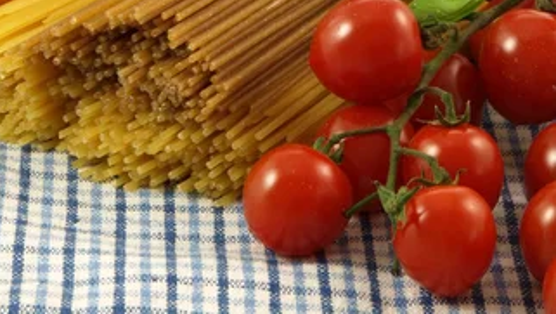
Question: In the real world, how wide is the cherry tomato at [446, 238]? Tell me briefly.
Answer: I'd estimate 2.8 centimetres.

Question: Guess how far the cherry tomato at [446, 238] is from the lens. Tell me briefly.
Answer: Around 65.5 centimetres.

